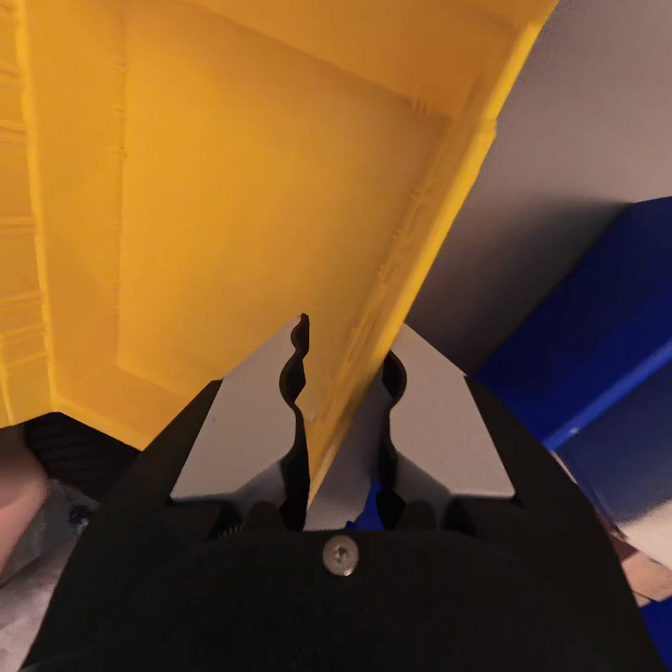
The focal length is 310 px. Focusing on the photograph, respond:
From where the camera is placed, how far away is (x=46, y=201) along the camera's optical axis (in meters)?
0.18

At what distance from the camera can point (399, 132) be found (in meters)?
0.17

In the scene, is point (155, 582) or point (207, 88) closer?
point (155, 582)

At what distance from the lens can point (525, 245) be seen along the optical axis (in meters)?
0.17

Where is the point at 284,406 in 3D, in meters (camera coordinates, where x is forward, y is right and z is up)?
(0.084, -0.014, -0.019)

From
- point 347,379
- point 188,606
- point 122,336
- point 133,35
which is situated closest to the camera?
point 188,606

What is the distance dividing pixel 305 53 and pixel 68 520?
195.4cm

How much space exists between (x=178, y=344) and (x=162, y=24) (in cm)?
19.7

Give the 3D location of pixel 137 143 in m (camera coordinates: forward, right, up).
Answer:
(0.201, -0.125, 0.121)

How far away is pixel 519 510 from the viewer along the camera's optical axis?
0.191 feet

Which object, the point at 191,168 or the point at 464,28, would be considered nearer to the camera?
the point at 464,28

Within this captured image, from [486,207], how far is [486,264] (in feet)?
0.10

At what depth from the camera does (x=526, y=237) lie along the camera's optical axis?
0.17 metres

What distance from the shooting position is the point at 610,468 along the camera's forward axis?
108 mm

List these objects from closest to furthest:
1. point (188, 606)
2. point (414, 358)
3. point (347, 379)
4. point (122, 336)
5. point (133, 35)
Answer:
point (188, 606)
point (414, 358)
point (347, 379)
point (133, 35)
point (122, 336)

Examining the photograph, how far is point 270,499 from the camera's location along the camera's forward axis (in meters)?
0.07

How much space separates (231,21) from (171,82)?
47mm

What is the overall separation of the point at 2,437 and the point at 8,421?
174 millimetres

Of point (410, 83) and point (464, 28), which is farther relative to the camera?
point (410, 83)

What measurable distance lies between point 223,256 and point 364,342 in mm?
135

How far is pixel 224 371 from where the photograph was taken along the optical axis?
0.25 m

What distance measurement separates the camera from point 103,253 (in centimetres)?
22.3

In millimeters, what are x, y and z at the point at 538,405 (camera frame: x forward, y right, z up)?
(119, 81, -28)
